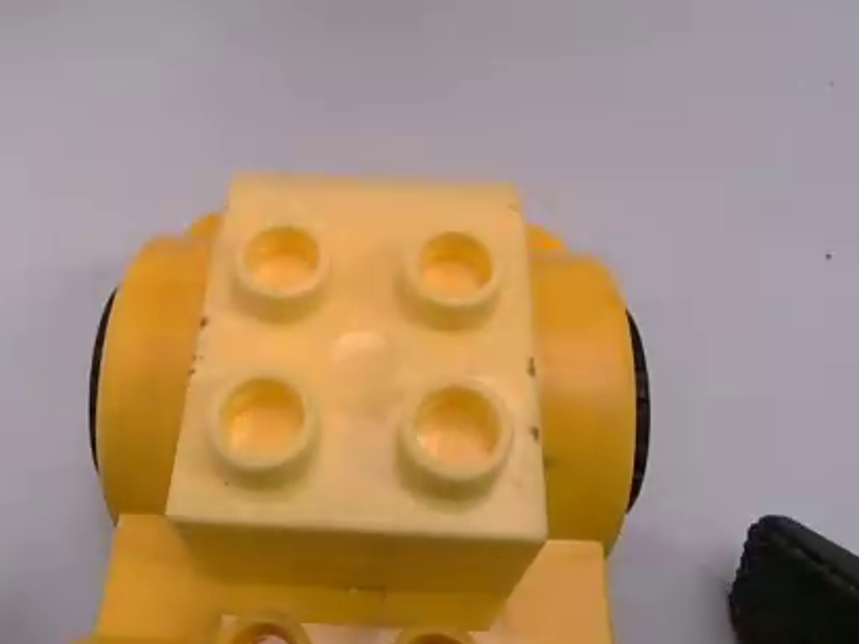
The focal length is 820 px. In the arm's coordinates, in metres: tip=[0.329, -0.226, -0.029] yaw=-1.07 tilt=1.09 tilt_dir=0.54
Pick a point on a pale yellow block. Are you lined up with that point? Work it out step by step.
Pale yellow block: pixel (357, 359)
Going straight down, the gripper lands at: (347, 567)
Gap right in the picture ~ 0.003 m
Gap up in the picture ~ 0.010 m
Picture right, in the arm's axes = (cos(yaw), sin(yaw)) = (cos(-1.07), sin(-1.07)) = (0.480, -0.877)
Picture up, in the arm's axes = (-sin(yaw), cos(yaw)) = (0.877, 0.480)
Move = gap right * picture right + gap up * picture up = 0.003 * (0.480, -0.877) + 0.010 * (0.877, 0.480) = (0.010, 0.002) m
Target = tip + move = (0.329, -0.226) + (0.010, 0.002) = (0.339, -0.224) m
Length of the move = sqrt(0.010**2 + 0.002**2) = 0.010 m
Lined up (within 0.02 m)? 0.010 < 0.02, so yes
